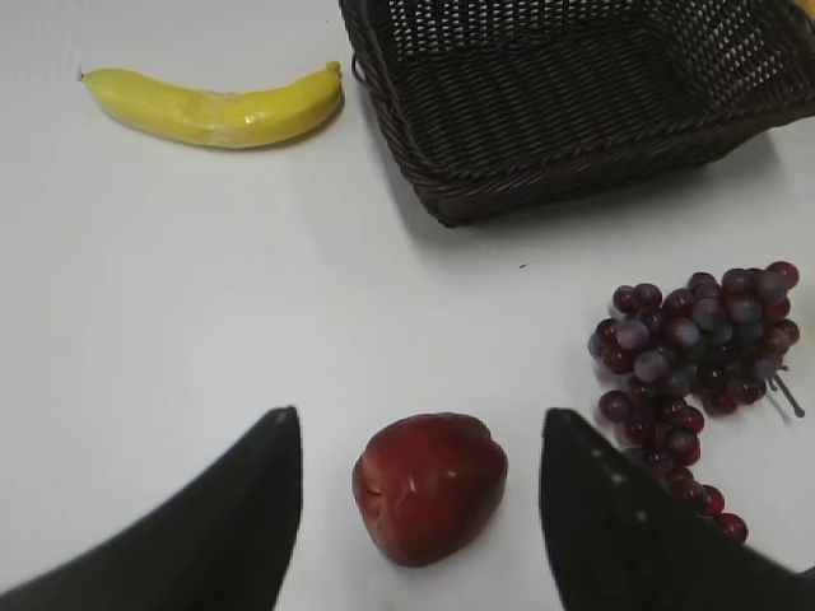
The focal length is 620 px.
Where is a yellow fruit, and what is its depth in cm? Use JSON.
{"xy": [168, 111], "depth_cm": 43.8}
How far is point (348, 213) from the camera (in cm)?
45.0
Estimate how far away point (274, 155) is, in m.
0.46
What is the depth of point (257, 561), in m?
0.09
